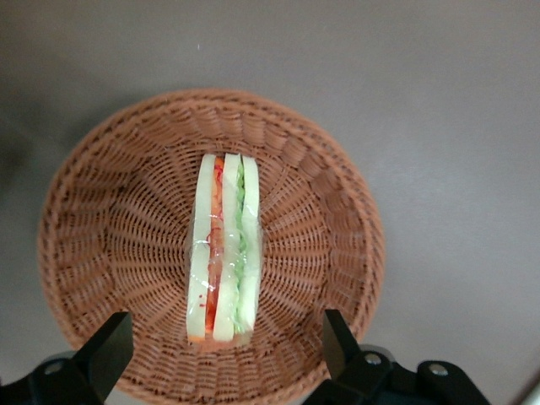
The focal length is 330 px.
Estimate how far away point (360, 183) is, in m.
0.264
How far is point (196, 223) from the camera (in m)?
0.237
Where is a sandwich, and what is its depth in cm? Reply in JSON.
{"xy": [224, 248], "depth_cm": 23.5}
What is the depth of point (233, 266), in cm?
23.1
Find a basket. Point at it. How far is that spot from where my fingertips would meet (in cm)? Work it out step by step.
Where the fingertips would meet: at (248, 311), depth ~ 16.3 cm
Basket: at (101, 211), depth ~ 30.2 cm
Ahead = object depth - fingertip depth = 30.2 - 16.3 = 13.9 cm
Right of the fingertips ~ -14.6 cm
Down from the fingertips ~ -4.8 cm
Distance = sqrt(ahead**2 + right**2 + down**2) = sqrt(13.9**2 + (-14.6)**2 + (-4.8)**2) = 20.7 cm
